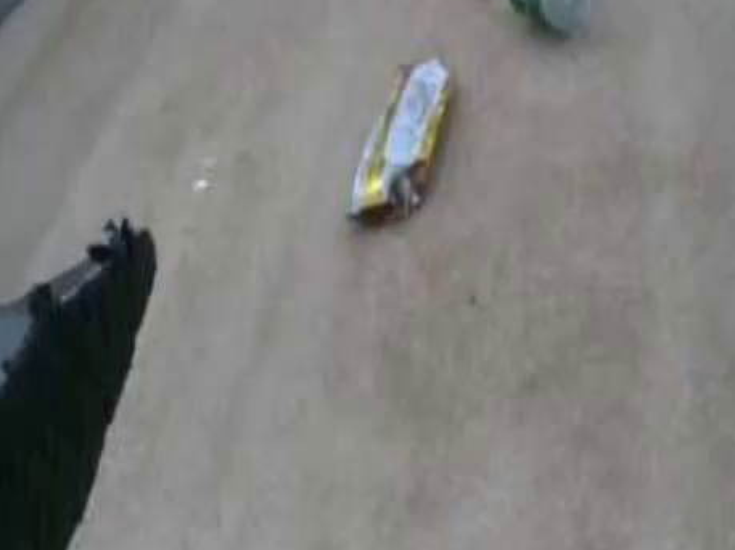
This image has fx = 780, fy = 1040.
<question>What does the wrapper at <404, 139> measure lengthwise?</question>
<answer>Maybe 15.8 cm.</answer>
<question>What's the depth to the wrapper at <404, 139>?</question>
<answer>Roughly 71.1 cm.</answer>
